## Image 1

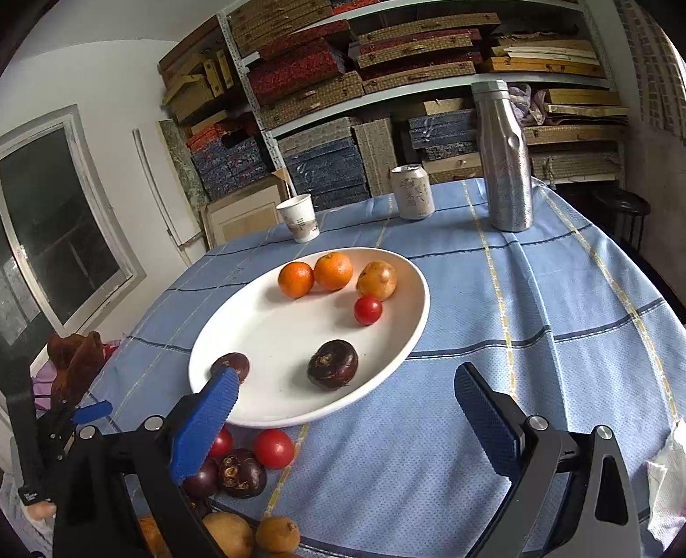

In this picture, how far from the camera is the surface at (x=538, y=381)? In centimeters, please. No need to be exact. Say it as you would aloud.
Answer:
fifteen centimetres
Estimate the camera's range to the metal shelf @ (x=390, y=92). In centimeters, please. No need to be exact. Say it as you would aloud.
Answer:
one hundred two centimetres
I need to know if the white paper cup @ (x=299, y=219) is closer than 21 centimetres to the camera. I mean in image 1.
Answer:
no
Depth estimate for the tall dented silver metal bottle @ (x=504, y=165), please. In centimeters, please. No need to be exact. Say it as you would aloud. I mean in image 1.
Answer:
twenty-nine centimetres
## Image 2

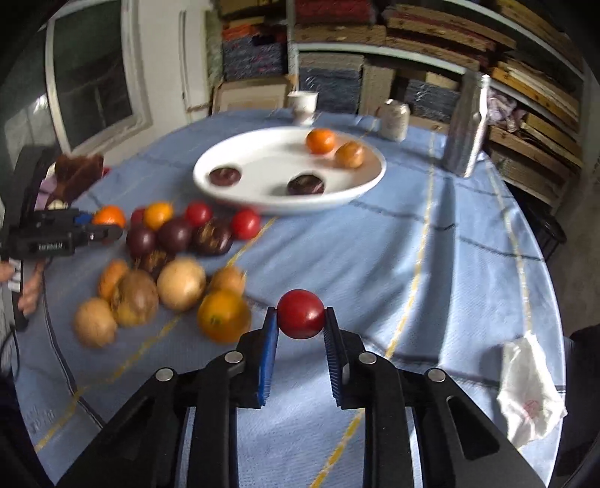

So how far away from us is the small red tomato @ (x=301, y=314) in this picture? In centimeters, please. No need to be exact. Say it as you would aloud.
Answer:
eleven centimetres
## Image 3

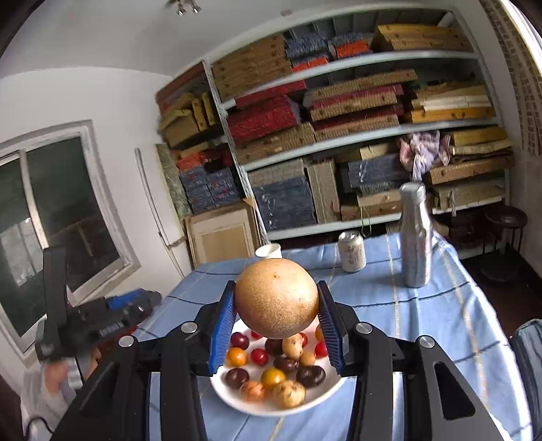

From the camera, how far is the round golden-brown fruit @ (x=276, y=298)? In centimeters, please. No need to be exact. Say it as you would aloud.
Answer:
ten centimetres
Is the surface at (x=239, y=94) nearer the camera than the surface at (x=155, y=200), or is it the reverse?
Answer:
the surface at (x=239, y=94)
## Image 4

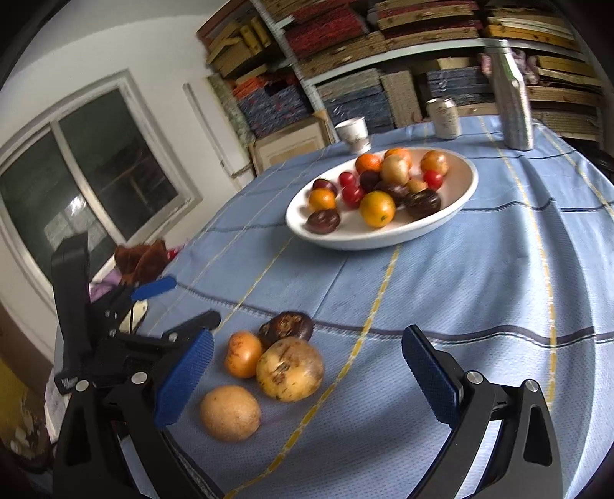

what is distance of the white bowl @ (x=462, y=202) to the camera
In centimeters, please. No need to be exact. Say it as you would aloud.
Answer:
eighteen centimetres
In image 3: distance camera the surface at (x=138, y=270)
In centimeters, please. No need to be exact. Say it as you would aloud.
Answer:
one hundred thirty-two centimetres
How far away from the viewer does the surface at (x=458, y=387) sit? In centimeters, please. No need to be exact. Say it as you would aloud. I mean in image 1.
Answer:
ten centimetres
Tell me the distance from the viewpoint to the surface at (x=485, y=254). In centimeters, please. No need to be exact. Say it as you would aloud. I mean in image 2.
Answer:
twenty centimetres
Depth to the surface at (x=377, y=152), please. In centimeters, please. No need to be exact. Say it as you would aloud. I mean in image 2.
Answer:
twenty-nine centimetres
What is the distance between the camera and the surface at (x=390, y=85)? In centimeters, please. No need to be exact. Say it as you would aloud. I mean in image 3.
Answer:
one hundred one centimetres
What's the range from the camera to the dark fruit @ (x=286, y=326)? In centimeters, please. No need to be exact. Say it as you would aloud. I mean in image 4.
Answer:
eighteen centimetres
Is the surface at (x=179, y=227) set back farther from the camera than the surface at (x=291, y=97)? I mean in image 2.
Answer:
no
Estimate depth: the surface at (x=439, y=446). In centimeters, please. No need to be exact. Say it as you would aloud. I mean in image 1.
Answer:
fourteen centimetres
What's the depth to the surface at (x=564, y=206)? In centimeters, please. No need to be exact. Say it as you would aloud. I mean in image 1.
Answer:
thirty centimetres
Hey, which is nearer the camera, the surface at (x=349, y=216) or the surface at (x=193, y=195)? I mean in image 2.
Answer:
the surface at (x=349, y=216)
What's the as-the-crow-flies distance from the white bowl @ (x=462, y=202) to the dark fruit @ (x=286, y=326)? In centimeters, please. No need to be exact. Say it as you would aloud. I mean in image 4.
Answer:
nineteen centimetres
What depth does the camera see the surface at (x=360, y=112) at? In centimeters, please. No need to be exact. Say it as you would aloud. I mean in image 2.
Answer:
one hundred sixteen centimetres
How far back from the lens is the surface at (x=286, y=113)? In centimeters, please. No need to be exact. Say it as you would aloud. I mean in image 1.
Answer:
one hundred sixteen centimetres
